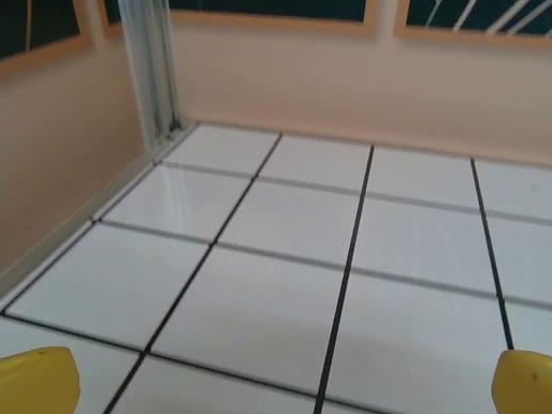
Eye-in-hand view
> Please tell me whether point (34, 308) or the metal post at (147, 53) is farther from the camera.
The metal post at (147, 53).
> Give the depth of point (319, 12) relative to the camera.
Approximately 439 millimeters.
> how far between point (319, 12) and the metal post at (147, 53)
Approximately 191 millimeters.
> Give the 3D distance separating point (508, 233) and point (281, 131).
Approximately 282 millimeters.
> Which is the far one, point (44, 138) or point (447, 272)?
Point (44, 138).
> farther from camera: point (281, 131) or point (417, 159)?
Point (281, 131).
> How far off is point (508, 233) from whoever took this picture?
Approximately 330 millimeters.
